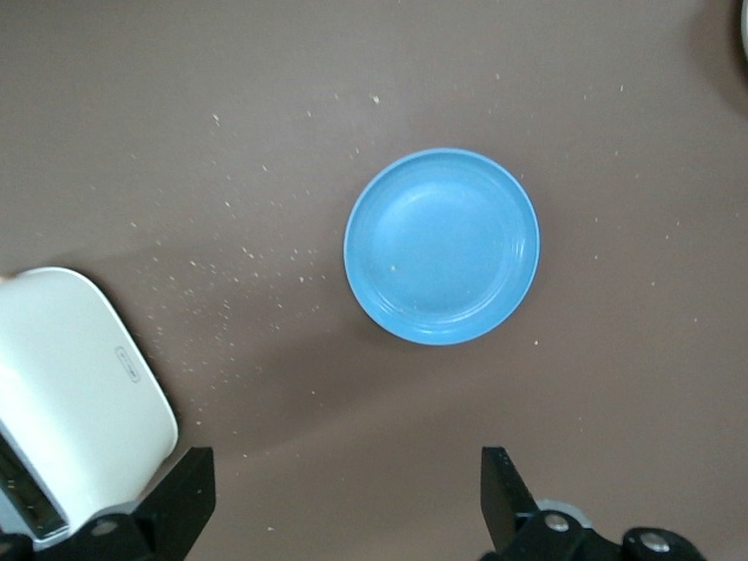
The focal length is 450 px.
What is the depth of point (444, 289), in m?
0.478
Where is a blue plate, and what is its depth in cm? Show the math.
Location: (442, 246)
Endpoints: (371, 316), (511, 177)
Size in the image = √((511 − 371)² + (316 − 177)²) = 197 px
Actual size ≈ 19.6 cm
Distance = focal length × actual size / size in the image = 450 × 19.6 / 197 = 44.8 cm
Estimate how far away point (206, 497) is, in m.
0.144
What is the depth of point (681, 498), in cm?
57.1
